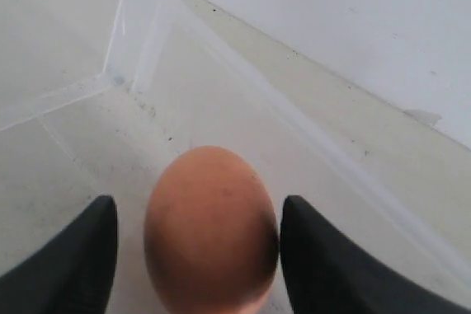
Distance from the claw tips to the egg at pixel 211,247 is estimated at 0.01 metres.
